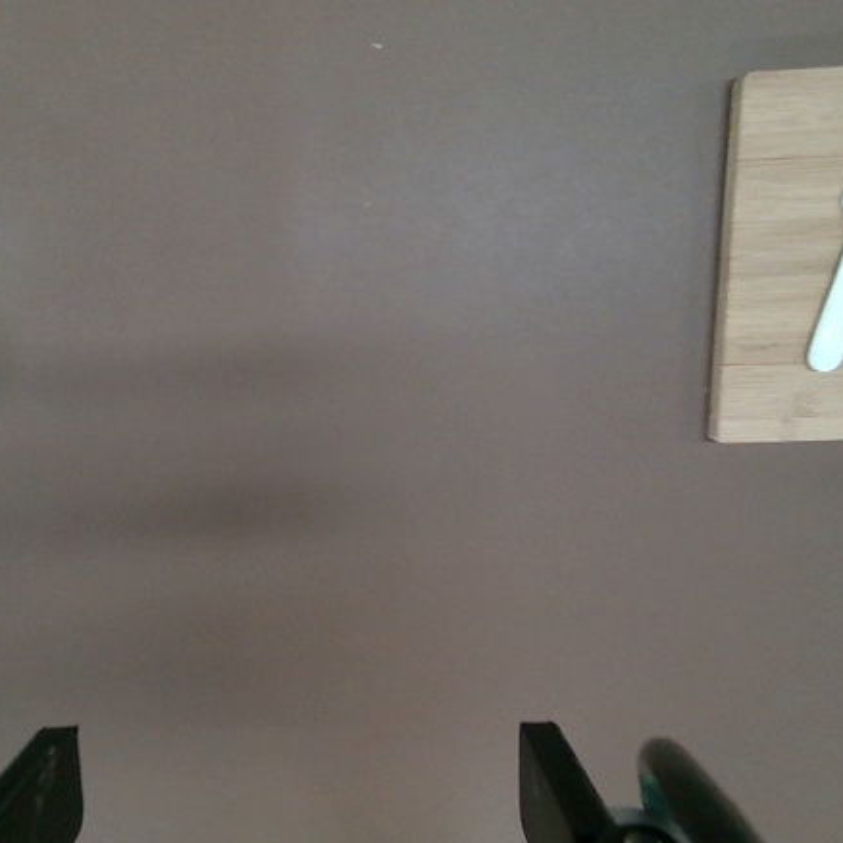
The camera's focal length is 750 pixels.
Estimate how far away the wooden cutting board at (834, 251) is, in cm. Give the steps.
Real span ≈ 23.9 cm
Edges: (834, 68), (834, 437)
Span in the image = 437 - 68 = 369 px
Distance = focal length · real span / span in the image = 750 · 23.9 / 369 = 48.6 cm
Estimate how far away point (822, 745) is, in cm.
58.7
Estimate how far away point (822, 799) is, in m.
0.599
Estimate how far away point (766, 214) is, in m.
0.485
